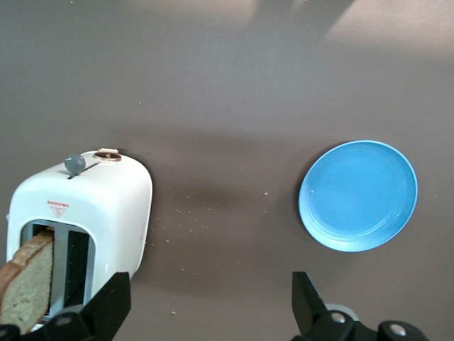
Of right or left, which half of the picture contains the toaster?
Left

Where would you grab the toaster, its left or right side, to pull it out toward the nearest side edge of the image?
Left

